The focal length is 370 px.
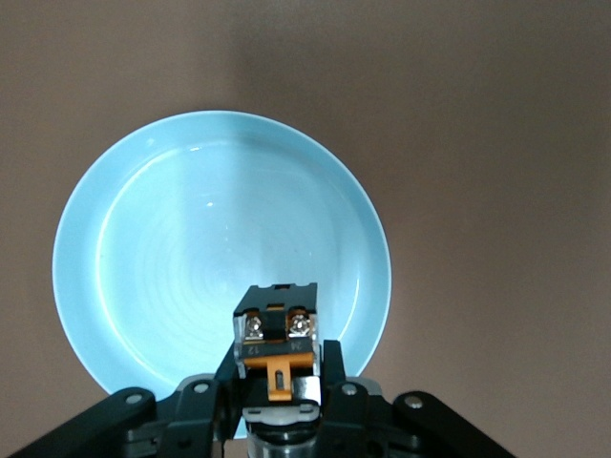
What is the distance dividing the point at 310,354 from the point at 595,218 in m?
0.200

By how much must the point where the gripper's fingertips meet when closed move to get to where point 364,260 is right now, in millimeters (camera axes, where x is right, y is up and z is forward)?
(42, 47, 48)

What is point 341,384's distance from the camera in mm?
120

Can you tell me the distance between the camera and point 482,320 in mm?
227

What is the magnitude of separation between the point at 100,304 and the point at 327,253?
0.449ft

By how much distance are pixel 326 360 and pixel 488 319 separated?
13.6cm

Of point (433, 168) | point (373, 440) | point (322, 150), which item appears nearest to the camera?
point (373, 440)

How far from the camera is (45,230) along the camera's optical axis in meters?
0.218

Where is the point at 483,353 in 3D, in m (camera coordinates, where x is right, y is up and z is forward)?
(0.109, -0.075, 0.230)

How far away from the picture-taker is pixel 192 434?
0.295ft

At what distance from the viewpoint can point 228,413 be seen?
0.404ft

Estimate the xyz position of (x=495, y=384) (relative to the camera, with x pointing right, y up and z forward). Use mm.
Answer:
(119, -96, 233)

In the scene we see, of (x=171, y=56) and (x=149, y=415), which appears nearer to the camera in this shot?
(x=149, y=415)

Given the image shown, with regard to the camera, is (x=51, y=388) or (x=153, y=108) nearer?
(x=153, y=108)

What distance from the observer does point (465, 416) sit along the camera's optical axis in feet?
0.773

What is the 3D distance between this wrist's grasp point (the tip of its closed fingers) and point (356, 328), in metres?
0.066

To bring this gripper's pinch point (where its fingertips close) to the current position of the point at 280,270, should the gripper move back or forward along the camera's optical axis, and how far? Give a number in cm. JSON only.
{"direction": "forward", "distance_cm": 5.4}

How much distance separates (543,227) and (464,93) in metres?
0.092

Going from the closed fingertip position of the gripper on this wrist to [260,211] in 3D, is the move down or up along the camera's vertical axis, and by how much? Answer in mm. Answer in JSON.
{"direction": "up", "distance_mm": 75}

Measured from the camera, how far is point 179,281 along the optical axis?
0.714ft

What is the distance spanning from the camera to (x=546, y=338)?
0.228m

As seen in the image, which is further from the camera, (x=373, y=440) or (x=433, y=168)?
(x=433, y=168)

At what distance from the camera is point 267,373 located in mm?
126

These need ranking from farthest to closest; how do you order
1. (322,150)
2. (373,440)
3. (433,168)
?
(433,168), (322,150), (373,440)

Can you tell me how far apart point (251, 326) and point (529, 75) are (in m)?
0.204

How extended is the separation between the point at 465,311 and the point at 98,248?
221 millimetres

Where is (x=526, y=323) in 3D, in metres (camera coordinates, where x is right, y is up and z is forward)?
(0.135, -0.056, 0.227)
